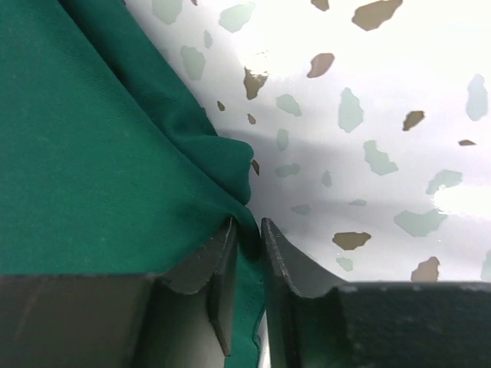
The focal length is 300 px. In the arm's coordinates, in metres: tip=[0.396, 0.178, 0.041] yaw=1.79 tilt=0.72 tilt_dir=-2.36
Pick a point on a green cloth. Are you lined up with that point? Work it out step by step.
Green cloth: at (120, 178)
Where the gripper would land if lowered vertically: (251, 222)
Gap right in the image ≈ -0.064 m
Gap up in the image ≈ 0.021 m
Image right, in the arm's axes = (cos(yaw), sin(yaw)) = (cos(1.79), sin(1.79)) = (-0.217, 0.976)
Image up, in the arm's axes = (-sin(yaw), cos(yaw)) = (-0.976, -0.217)
Move = gap right × image right + gap up × image up = -0.064 × (-0.217, 0.976) + 0.021 × (-0.976, -0.217) = (-0.007, -0.067) m
New position = tip + move = (0.396, 0.178) + (-0.007, -0.067) = (0.389, 0.111) m
Distance to move = √((-0.007)² + (-0.067)²) = 0.067 m
Lined up (within 0.02 m)? 0.067 ≥ 0.02, so no
